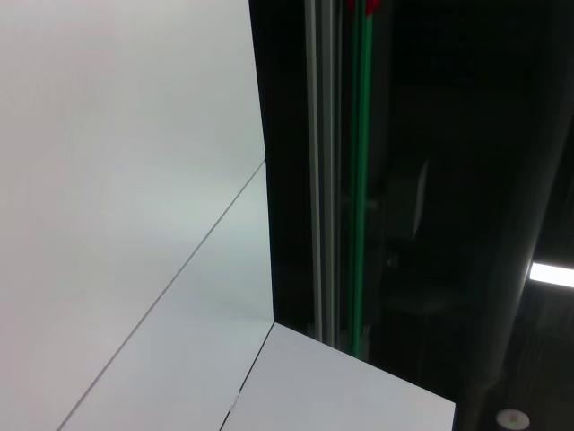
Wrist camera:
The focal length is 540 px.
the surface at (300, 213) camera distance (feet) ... 8.8
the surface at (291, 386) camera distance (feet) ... 3.4
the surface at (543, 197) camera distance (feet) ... 7.9
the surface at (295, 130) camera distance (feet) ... 7.9
